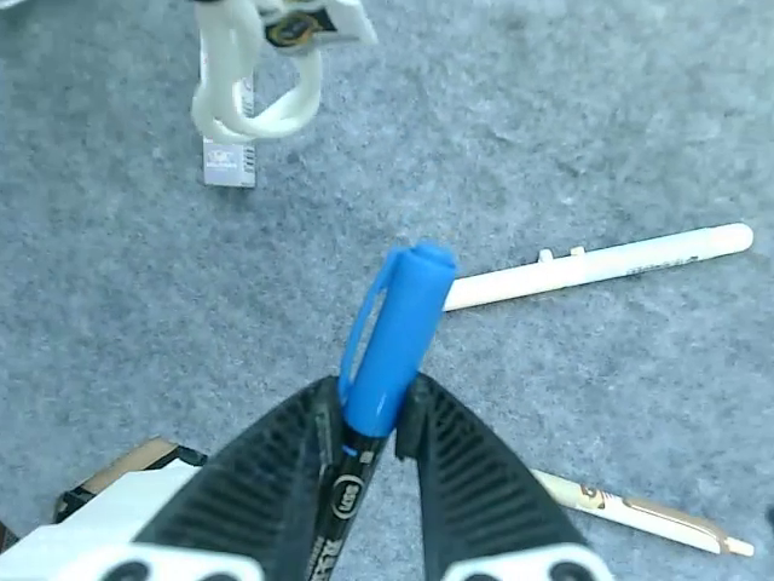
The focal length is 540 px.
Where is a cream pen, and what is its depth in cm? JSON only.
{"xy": [628, 508], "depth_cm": 22.9}
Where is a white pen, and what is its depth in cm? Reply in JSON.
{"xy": [604, 264], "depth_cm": 21.1}
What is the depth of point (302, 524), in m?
0.090
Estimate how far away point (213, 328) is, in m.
0.247
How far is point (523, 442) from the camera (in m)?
0.237
